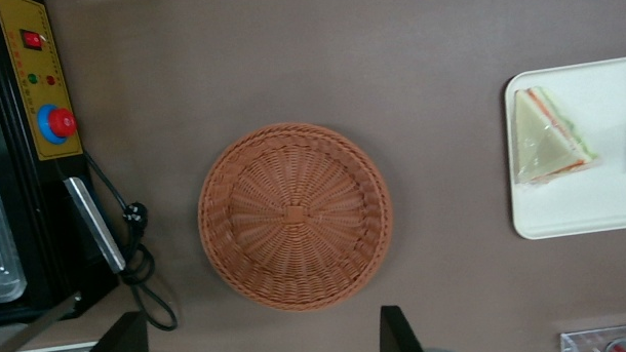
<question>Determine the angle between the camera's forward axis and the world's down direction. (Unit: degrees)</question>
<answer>10 degrees</answer>
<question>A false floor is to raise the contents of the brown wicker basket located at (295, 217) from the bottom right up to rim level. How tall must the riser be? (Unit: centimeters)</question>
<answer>4.5 cm</answer>
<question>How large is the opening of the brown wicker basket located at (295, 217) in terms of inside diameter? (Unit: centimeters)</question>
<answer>27.7 cm</answer>
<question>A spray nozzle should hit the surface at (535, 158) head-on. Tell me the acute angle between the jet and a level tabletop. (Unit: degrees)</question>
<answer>90 degrees</answer>
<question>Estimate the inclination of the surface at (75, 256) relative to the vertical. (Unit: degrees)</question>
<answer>2 degrees</answer>
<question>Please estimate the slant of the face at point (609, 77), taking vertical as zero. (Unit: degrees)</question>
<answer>89 degrees</answer>
